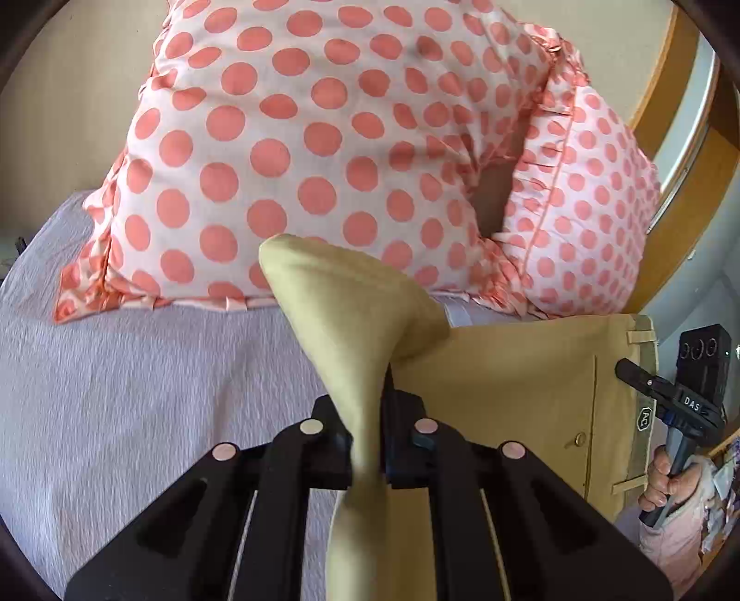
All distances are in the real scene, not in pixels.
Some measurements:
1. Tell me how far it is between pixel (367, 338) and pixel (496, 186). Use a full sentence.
The estimated distance from pixel (496, 186) to pixel (367, 338) is 39.7 cm.
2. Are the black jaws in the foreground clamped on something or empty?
Clamped on tan fabric
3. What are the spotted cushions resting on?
The spotted cushions are resting on the pale lavender-grey bed cover.
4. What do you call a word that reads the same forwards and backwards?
A word that reads the same in both directions is called a palindrome.
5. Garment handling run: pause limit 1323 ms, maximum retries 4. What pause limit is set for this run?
1323 ms
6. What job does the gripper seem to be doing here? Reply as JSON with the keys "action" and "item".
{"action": "gripping and handling, possibly to fold", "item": "tan garment"}
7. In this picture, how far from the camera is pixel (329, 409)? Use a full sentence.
Relative to the camera, pixel (329, 409) sits at a depth of 9.1 cm.
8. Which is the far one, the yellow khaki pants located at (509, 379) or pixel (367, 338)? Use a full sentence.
When the yellow khaki pants located at (509, 379) and pixel (367, 338) are compared by camera distance, the farther is the yellow khaki pants located at (509, 379).
